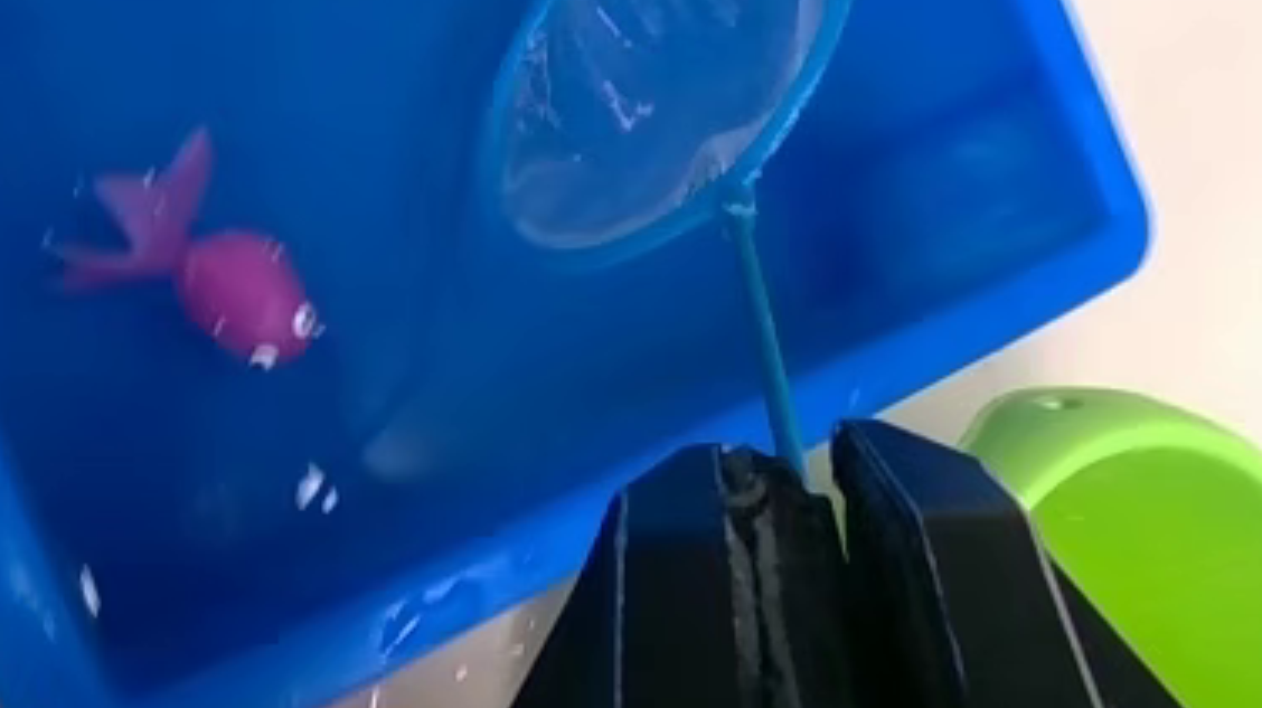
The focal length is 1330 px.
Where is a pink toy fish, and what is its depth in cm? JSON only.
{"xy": [233, 276], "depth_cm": 21.4}
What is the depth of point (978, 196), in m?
0.27
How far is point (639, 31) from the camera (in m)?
0.21
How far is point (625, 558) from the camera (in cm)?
7.2
